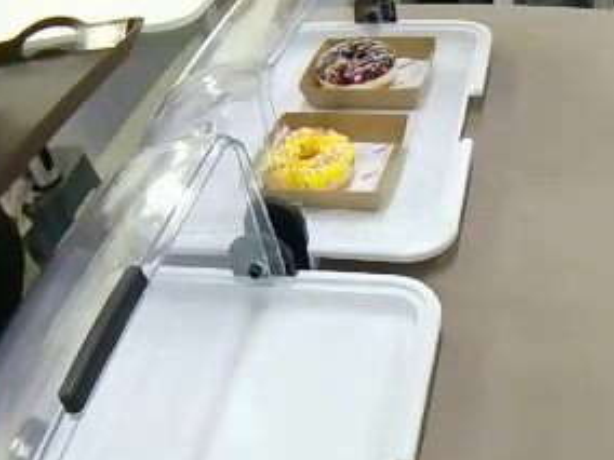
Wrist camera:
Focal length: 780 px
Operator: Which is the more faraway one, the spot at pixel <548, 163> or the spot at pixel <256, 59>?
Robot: the spot at pixel <548, 163>
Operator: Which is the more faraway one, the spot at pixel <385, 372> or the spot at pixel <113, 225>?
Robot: the spot at pixel <385, 372>
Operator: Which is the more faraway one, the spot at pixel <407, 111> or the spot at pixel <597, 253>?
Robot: the spot at pixel <407, 111>
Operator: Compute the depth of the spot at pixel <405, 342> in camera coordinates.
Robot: 0.600 m
